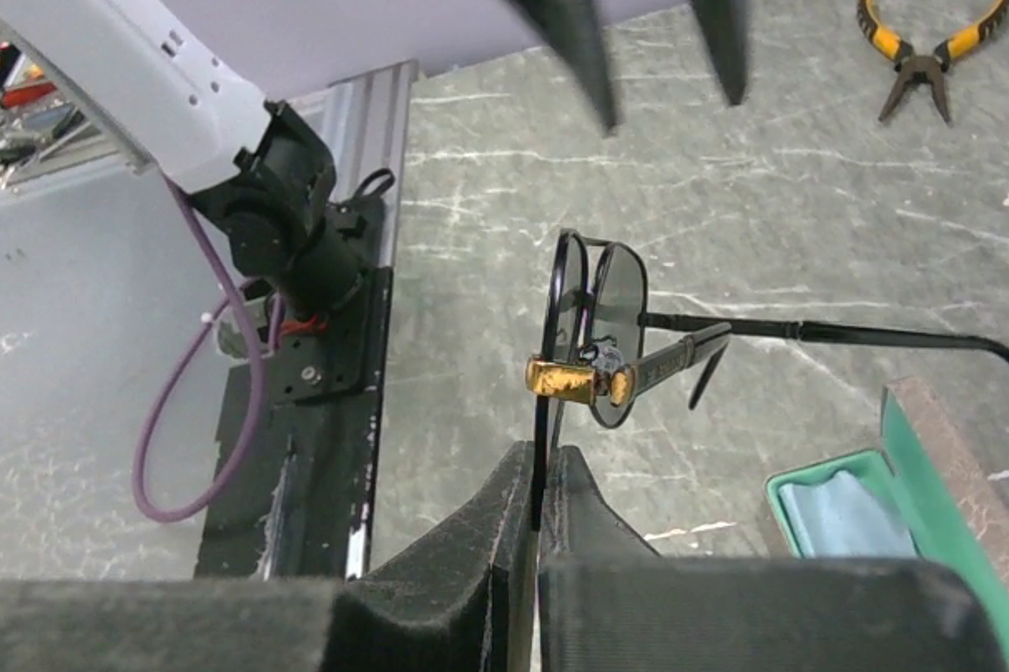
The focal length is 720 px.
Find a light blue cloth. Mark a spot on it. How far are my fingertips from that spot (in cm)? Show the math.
Where the fingertips would meet: pixel (547, 463), depth ≈ 14.9 cm
Light blue cloth: pixel (843, 521), depth ≈ 36.8 cm
Forward = object depth − fingertip depth = 36.8 − 14.9 = 21.9 cm
Right of the fingertips ≈ 14.3 cm
Down from the fingertips ≈ 5.7 cm
Total distance = √(forward² + right² + down²) = √(21.9² + 14.3² + 5.7²) = 26.8 cm
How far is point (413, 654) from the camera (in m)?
0.044
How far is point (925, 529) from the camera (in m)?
0.343
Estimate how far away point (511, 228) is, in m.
0.562
